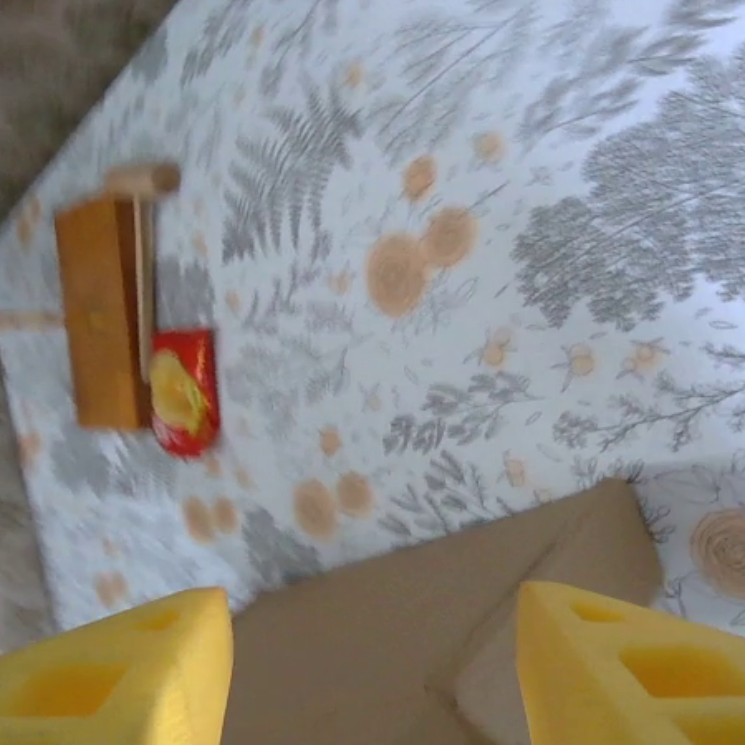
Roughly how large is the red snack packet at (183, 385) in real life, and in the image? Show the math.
Real span ≈ 10.2 cm
Edges: (181, 332), (188, 458)
Span in the image = sqrt((188 - 181)^2 + (458 - 332)^2) = 126 px
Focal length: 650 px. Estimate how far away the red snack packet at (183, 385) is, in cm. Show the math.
Depth = focal length * real span / span in the image = 650 * 10.2 / 126 = 52.6 cm
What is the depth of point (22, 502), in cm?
79.8
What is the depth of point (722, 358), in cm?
26.6
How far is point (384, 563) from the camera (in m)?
0.38
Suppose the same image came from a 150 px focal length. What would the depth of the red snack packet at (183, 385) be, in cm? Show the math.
Depth = focal length * real span / span in the image = 150 * 10.2 / 126 = 12.1 cm
